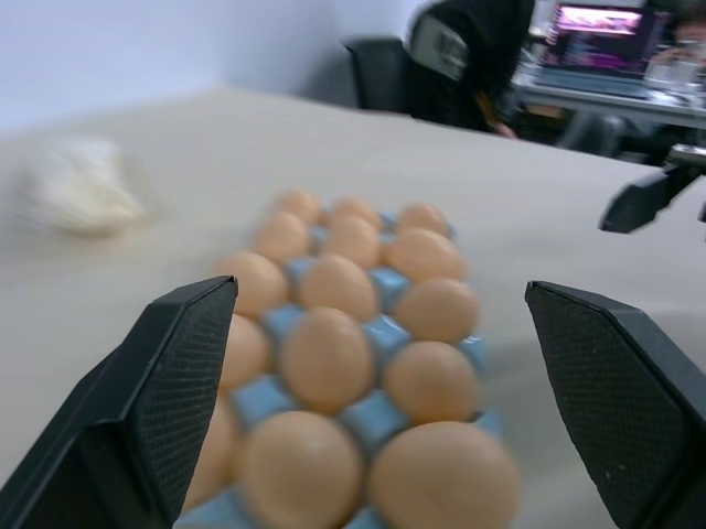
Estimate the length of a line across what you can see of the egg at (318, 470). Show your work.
True size: about 4.0 cm
Endpoints: (243, 470), (362, 470)
Apparent size = 362 - 243 = 119 px
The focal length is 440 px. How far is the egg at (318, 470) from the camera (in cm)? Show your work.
Distance = focal length * true size / apparent size = 440 * 4.0 / 119 = 14.8 cm
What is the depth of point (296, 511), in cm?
13.0
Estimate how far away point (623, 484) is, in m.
0.068
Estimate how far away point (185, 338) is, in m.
0.074
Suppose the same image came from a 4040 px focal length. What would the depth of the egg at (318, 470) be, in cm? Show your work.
Distance = focal length * true size / apparent size = 4040 * 4.0 / 119 = 135.8 cm
